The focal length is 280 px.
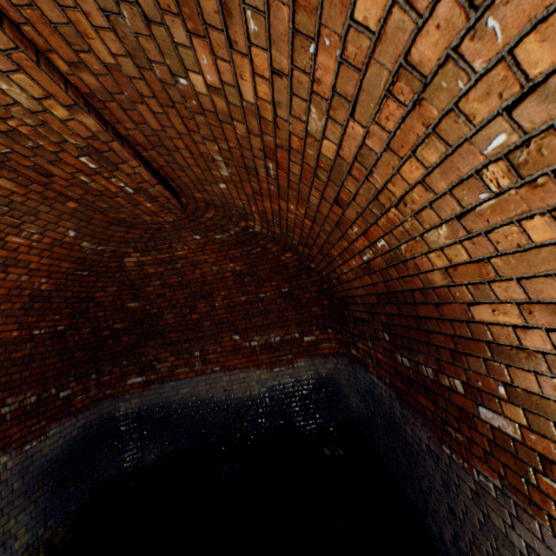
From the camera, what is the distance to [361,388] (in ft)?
14.2

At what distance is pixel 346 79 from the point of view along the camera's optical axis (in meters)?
0.94

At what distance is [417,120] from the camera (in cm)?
87

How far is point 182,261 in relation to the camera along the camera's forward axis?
15.3 ft

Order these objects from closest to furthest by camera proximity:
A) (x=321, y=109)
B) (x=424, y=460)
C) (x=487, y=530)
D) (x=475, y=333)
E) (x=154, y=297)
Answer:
(x=321, y=109), (x=475, y=333), (x=487, y=530), (x=424, y=460), (x=154, y=297)

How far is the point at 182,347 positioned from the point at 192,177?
146 inches

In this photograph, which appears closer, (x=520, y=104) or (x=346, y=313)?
(x=520, y=104)

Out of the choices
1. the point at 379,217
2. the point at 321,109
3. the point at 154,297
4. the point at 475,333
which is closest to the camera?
the point at 321,109

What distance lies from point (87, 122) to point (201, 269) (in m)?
3.26

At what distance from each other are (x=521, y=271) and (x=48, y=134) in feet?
8.32

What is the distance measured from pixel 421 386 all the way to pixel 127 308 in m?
4.86

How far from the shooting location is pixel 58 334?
13.5 ft

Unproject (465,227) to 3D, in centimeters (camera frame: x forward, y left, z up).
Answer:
(101, -68, 19)

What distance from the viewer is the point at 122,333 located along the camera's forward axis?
17.1 feet

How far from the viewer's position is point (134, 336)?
533 centimetres

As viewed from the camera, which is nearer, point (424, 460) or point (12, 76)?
point (12, 76)

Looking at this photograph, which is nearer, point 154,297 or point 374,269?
point 374,269

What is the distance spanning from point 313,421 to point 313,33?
5.67 meters

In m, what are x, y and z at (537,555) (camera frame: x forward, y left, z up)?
(1.29, -1.20, -1.29)

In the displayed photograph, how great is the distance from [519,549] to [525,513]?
280mm

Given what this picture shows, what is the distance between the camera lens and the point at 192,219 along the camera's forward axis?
3850 mm

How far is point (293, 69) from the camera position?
105cm

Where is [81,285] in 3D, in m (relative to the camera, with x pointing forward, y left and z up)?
(4.12, 2.92, -0.11)
